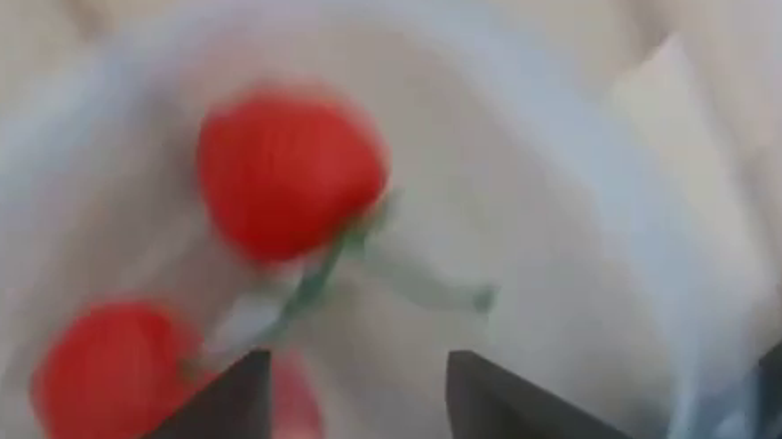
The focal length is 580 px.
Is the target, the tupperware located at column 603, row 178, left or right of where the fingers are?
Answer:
right
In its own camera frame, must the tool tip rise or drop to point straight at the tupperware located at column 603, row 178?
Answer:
up
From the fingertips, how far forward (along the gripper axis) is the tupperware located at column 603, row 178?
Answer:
8.1 cm
